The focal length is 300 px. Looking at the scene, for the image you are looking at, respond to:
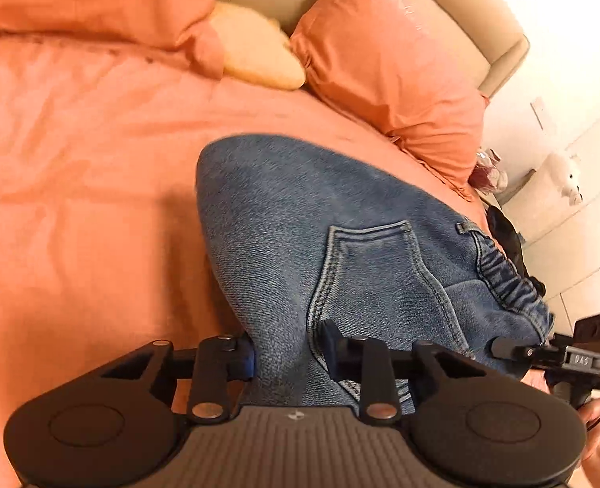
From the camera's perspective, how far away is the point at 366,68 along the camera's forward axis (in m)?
0.494

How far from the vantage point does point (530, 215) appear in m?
1.130

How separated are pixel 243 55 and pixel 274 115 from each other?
125 millimetres

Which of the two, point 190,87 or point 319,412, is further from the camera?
point 190,87

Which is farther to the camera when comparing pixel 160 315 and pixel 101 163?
pixel 101 163

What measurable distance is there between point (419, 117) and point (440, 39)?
14.65 inches

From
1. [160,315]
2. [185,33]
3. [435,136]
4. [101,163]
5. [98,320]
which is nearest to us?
[98,320]

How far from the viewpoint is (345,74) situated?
0.495 m

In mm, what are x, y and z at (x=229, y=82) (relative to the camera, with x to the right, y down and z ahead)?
(-106, -250, 393)

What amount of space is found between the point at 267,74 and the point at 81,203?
36.9 centimetres

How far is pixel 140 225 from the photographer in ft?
0.687

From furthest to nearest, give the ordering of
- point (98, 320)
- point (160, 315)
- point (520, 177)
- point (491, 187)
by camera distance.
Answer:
1. point (520, 177)
2. point (491, 187)
3. point (160, 315)
4. point (98, 320)

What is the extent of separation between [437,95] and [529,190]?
0.994m

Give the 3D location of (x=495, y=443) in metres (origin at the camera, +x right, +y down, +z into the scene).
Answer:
(0.040, 0.040, 0.039)

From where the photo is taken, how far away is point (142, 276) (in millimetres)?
191

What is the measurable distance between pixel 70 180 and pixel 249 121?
0.241 m

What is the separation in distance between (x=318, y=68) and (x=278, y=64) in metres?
0.089

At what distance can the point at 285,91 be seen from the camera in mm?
471

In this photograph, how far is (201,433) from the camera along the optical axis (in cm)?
5.1

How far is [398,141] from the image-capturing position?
2.073ft

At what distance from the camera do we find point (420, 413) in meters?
0.055

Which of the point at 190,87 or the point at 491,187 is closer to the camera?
the point at 190,87

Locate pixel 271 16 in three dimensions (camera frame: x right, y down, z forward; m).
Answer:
(-0.060, -0.503, 0.501)
